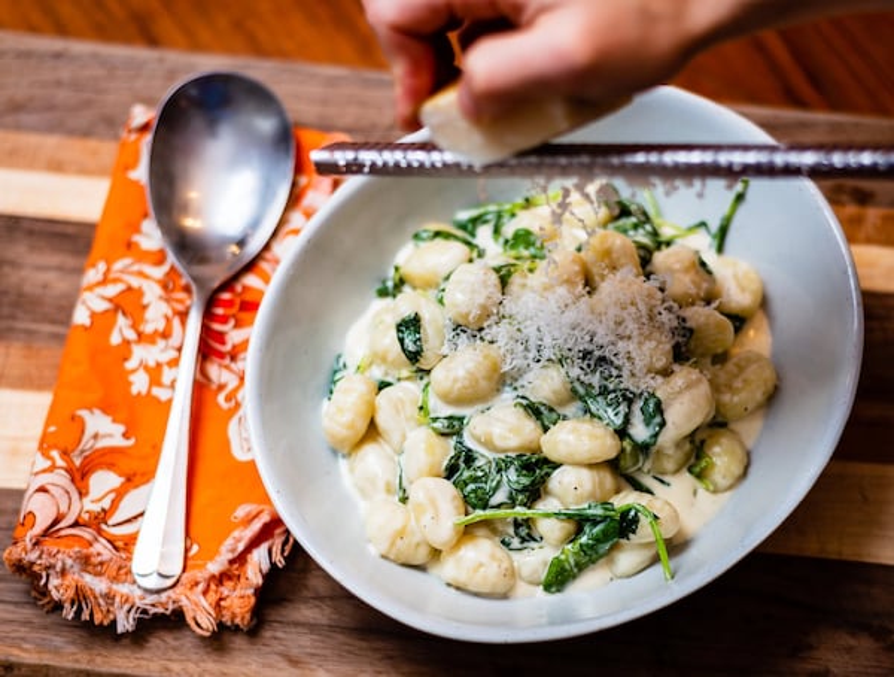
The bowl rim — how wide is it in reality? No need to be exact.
0.20 m
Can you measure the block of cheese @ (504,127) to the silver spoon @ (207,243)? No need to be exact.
0.21 m
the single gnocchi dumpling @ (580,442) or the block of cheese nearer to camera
the block of cheese
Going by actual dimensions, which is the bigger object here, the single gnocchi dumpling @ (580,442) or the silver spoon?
the silver spoon
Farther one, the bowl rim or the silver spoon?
the silver spoon
